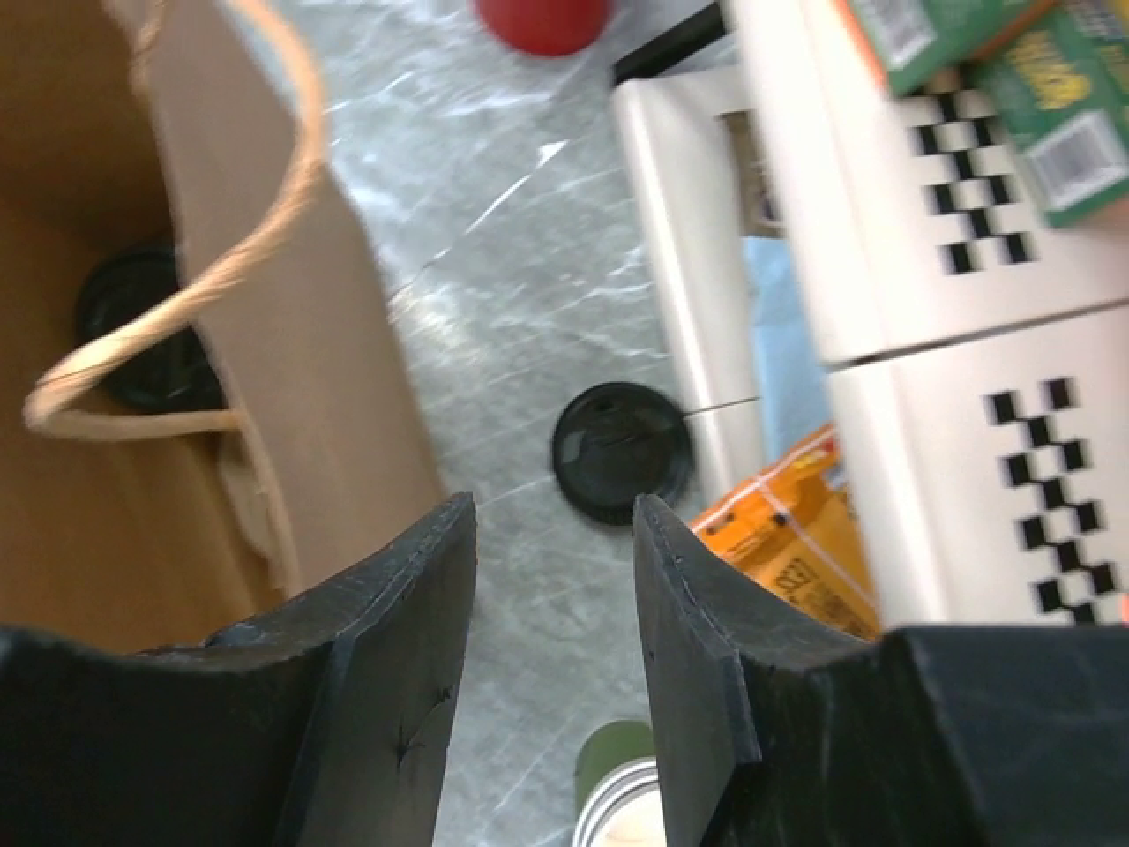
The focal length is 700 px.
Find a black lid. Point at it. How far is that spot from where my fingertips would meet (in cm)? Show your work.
Where the fingertips would meet: at (552, 505), depth ≈ 14.9 cm
Black lid: at (621, 440), depth ≈ 45.2 cm
Forward = object depth - fingertip depth = 45.2 - 14.9 = 30.3 cm
Right of the fingertips ≈ 3.4 cm
Down from the fingertips ≈ -0.5 cm
Distance = √(forward² + right² + down²) = √(30.3² + 3.4² + (-0.5)²) = 30.5 cm
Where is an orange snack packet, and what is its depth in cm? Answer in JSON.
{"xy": [785, 528], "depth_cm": 41.6}
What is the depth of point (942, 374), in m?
0.261
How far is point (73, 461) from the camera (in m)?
0.282
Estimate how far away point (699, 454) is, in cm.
46.0
